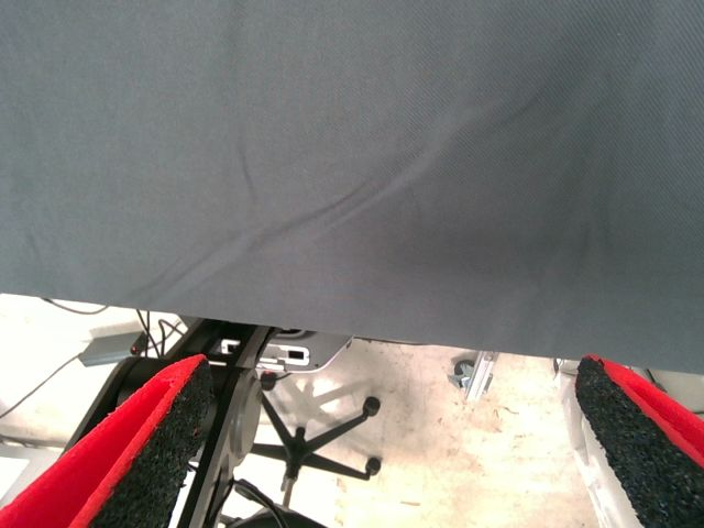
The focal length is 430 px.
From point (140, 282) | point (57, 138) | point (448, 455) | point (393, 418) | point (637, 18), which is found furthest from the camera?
point (448, 455)

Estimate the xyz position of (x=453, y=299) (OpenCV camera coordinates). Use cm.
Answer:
(5.2, 1.5, 22.4)

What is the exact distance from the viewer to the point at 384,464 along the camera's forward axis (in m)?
1.91

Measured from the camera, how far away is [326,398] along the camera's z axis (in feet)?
5.55

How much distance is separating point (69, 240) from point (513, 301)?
0.767ft

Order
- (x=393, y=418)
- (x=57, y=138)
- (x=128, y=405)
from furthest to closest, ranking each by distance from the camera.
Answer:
1. (x=393, y=418)
2. (x=57, y=138)
3. (x=128, y=405)

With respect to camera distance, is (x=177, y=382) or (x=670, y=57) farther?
(x=670, y=57)

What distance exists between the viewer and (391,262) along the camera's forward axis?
0.21 meters

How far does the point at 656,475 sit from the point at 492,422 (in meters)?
1.78

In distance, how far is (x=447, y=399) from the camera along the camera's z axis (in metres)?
1.63

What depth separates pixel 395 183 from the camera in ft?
0.63

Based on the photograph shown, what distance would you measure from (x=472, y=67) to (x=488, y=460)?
196.9 centimetres

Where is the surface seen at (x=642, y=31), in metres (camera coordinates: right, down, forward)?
(0.104, -0.087, 0.151)

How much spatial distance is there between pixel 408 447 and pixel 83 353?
1.33 meters

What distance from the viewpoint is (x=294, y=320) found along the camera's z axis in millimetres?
241

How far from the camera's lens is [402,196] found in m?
0.20

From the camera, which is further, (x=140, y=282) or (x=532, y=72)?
(x=140, y=282)

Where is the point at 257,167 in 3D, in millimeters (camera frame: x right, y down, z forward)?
(-43, -47, 192)

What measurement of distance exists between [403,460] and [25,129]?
1945 mm

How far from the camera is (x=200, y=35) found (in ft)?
0.53

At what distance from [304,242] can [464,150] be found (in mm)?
87

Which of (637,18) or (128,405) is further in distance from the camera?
(637,18)

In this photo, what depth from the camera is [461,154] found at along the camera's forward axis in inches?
7.15
